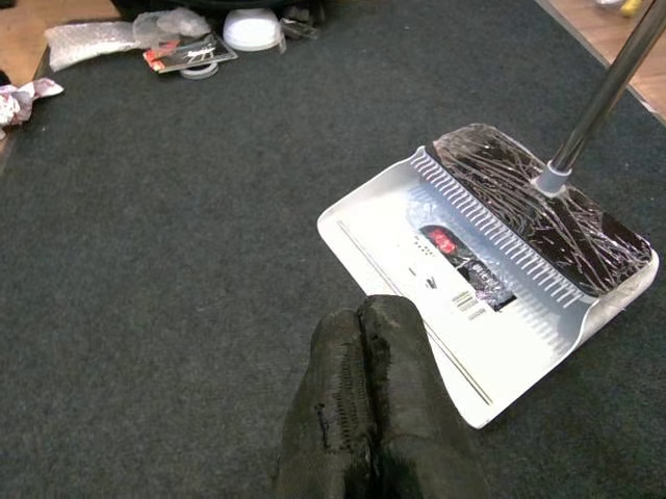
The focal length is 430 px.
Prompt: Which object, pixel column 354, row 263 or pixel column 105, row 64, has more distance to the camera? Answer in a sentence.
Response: Between pixel column 354, row 263 and pixel column 105, row 64, the more distant from the lens is pixel column 105, row 64.

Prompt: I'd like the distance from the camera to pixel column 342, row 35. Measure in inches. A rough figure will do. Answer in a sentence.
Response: From the lens, pixel column 342, row 35 is about 28 in away.

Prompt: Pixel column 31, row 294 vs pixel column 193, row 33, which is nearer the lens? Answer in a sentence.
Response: In this photo, of pixel column 31, row 294 and pixel column 193, row 33, the one closer to the camera is pixel column 31, row 294.

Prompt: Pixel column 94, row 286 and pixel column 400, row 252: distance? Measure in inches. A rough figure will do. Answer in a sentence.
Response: The estimated distance from pixel column 400, row 252 to pixel column 94, row 286 is 12 in.

